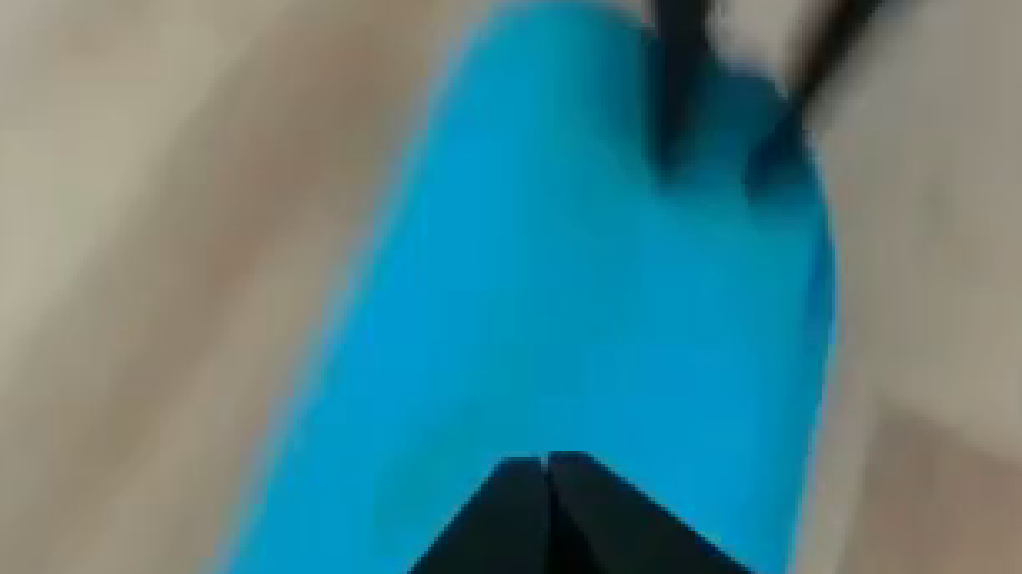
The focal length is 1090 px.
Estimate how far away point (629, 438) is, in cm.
22.4
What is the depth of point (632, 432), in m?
0.225
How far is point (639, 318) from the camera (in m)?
0.237
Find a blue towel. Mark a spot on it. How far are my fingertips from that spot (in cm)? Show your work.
Where the fingertips would meet: at (537, 505), depth ~ 11.0 cm
Blue towel: at (586, 315), depth ~ 23.8 cm
Forward = object depth - fingertip depth = 23.8 - 11.0 = 12.8 cm
Right of the fingertips ~ 2.3 cm
Down from the fingertips ~ -1.9 cm
Distance = sqrt(forward**2 + right**2 + down**2) = sqrt(12.8**2 + 2.3**2 + (-1.9)**2) = 13.1 cm
